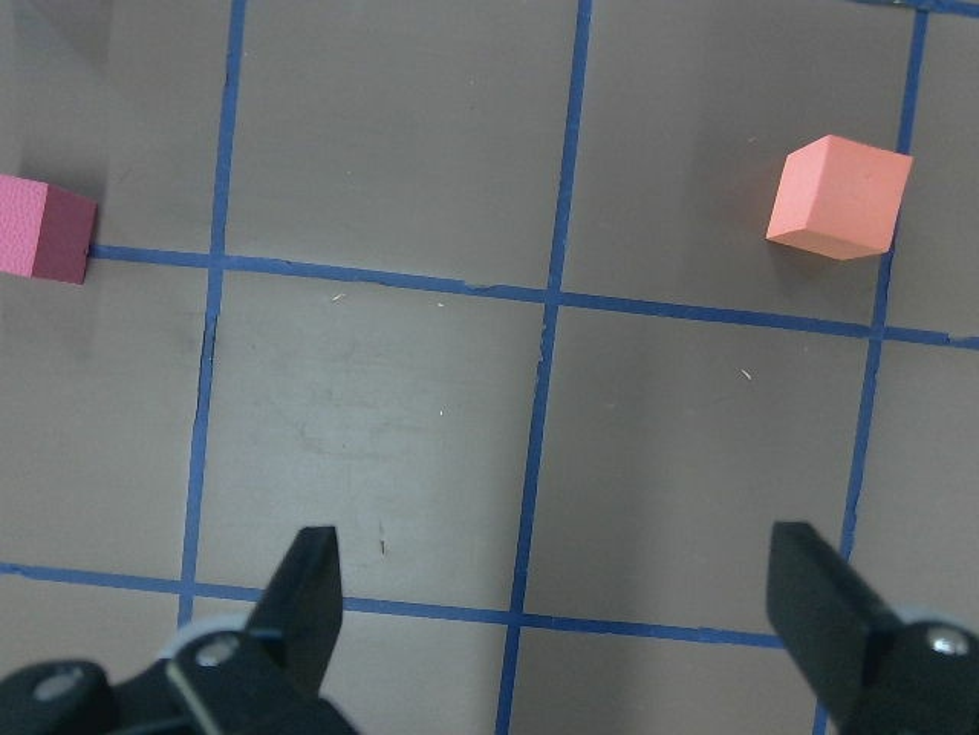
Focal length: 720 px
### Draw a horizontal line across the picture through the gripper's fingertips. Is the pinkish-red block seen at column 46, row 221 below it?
no

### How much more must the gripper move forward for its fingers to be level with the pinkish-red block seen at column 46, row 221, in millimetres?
303 millimetres

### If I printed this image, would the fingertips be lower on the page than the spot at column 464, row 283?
yes

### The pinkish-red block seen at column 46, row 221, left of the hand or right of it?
left

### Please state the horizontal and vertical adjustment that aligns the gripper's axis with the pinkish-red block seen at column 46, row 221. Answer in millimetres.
left by 305 millimetres, up by 68 millimetres

